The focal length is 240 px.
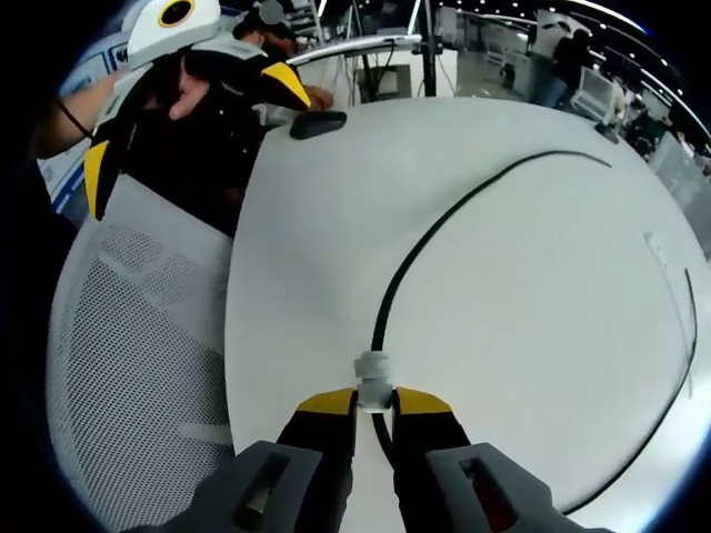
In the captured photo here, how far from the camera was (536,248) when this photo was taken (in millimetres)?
181

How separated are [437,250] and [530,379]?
131mm

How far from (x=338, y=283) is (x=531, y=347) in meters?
0.16

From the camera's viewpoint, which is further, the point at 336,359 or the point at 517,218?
the point at 517,218

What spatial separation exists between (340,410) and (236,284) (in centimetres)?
17.8

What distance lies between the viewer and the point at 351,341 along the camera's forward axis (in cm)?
16.5

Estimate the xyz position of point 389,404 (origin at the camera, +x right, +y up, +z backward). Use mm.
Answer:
(11, -65, -104)

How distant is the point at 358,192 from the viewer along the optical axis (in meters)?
0.24

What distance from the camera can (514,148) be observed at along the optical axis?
10.55 inches

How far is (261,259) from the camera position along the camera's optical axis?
0.22 m

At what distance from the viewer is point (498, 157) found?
0.26m

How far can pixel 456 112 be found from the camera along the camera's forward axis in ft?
1.12

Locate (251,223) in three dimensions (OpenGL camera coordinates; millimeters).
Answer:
(-134, 60, -247)

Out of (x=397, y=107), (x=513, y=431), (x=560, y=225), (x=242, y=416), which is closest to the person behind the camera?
(x=513, y=431)

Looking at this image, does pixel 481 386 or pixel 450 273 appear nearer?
pixel 481 386

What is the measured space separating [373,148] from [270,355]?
0.28m

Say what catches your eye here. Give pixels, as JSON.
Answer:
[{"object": "cable gland", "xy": [376, 376]}]

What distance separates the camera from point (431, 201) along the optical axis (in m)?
0.22
